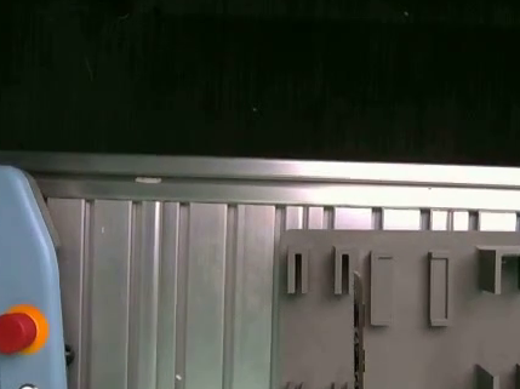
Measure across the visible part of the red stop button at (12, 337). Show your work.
Actual span ≈ 2.8 cm
Endpoints: (12, 313), (12, 353)
Span in pixels = 353 − 313 = 40 px
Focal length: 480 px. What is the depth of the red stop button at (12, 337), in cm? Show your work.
Distance from the camera = focal length × actual span / span in pixels = 480 × 2.8 / 40 = 33.6 cm
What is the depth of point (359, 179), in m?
0.39
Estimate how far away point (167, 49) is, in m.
1.15
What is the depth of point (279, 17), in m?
1.16
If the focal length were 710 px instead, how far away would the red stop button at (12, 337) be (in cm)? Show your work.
Distance from the camera = focal length × actual span / span in pixels = 710 × 2.8 / 40 = 49.7 cm
